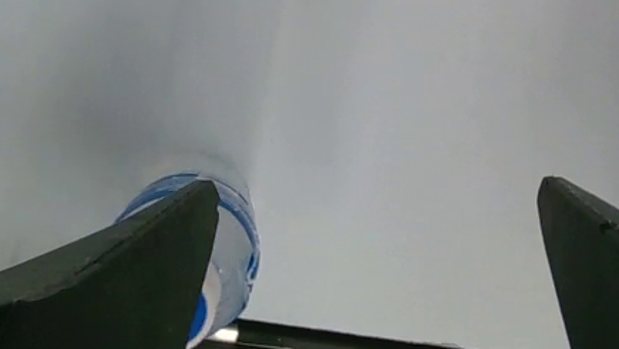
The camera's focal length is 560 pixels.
[INFO] sideways move to the Pocari Sweat bottle: Left: 5.6 cm
